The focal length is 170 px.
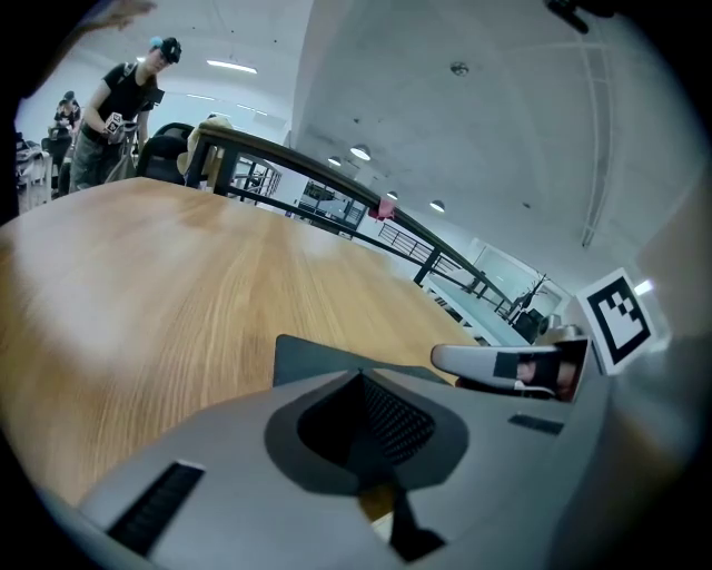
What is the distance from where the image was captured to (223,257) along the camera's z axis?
211mm

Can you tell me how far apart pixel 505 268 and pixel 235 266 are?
6.626 metres

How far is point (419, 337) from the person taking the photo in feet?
0.941

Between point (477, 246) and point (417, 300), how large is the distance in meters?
6.336

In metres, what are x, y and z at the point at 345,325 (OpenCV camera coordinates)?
(-0.017, 0.055, 0.224)

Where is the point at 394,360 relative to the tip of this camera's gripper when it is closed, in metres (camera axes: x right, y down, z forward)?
(0.040, 0.044, 0.095)

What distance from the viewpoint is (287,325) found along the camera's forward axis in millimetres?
175

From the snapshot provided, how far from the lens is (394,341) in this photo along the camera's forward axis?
243mm

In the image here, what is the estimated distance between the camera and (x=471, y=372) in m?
0.110

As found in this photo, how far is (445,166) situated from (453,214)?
179.6 centimetres

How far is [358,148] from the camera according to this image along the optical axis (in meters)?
3.810

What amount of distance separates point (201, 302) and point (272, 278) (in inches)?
4.21

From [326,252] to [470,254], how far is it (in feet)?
20.898

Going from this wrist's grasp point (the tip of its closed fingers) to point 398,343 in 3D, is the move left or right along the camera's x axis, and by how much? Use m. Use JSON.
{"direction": "right", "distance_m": 0.054}

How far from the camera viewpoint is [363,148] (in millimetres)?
3828

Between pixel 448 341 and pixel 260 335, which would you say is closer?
pixel 260 335

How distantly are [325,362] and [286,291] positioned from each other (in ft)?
0.408

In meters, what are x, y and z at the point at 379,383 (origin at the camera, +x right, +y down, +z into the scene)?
(0.013, 0.056, 0.087)

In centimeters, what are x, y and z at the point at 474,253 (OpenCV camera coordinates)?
(411.6, -112.2, 518.5)

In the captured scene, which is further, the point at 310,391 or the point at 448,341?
the point at 448,341

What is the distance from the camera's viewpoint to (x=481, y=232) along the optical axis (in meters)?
4.599

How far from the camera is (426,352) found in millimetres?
254

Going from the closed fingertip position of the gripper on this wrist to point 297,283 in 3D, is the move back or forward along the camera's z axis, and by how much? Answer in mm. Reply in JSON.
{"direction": "forward", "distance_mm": 147}

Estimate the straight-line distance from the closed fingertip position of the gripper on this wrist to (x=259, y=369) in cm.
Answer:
9.0

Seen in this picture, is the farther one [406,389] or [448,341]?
[448,341]

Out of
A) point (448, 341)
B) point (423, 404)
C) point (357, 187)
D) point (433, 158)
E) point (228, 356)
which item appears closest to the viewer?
point (423, 404)

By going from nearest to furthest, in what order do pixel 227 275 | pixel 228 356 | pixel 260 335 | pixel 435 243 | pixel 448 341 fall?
pixel 228 356 → pixel 260 335 → pixel 227 275 → pixel 448 341 → pixel 435 243
